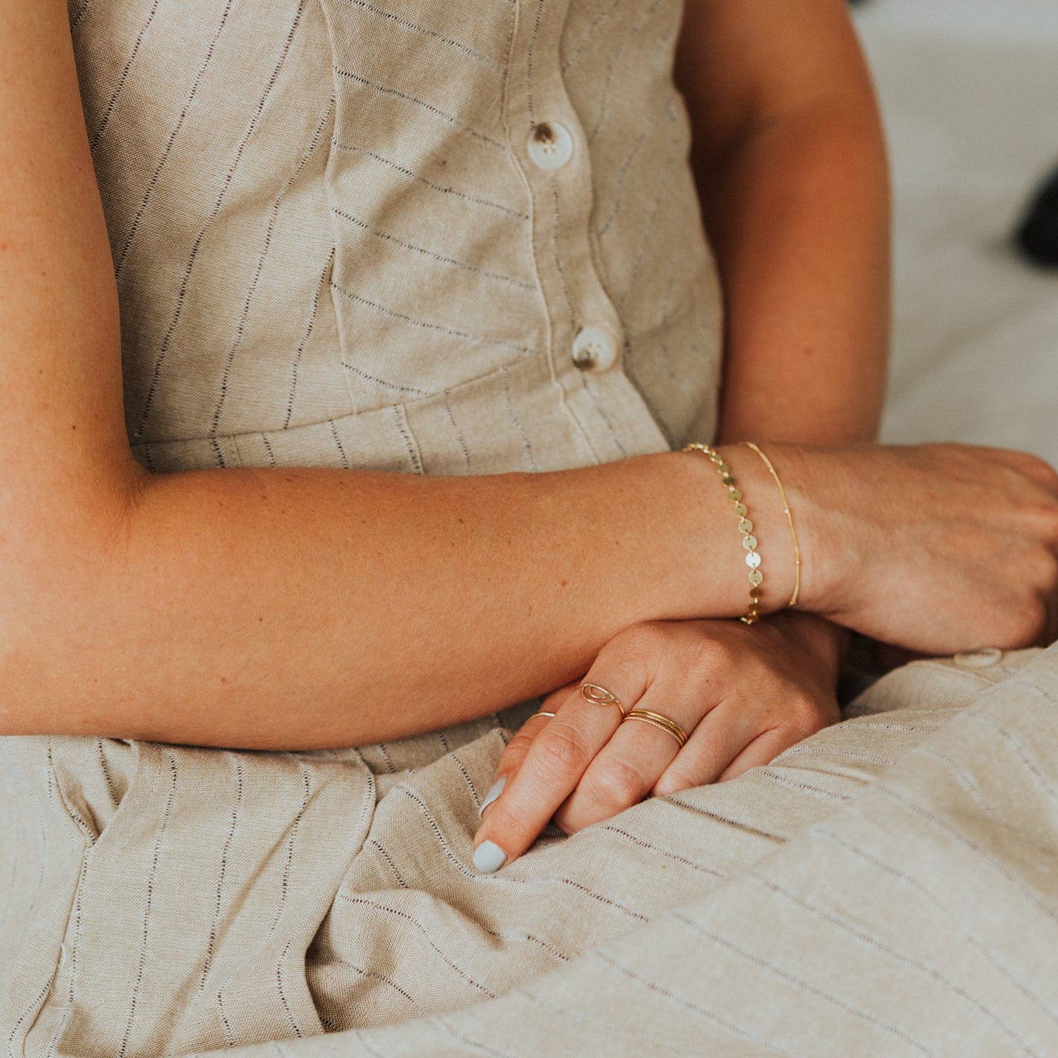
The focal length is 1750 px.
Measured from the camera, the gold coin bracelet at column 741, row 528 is 0.577 m away.
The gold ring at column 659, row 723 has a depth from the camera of 0.541 m.
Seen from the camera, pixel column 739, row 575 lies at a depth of 0.577 m.
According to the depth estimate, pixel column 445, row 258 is 0.570 m from the camera.
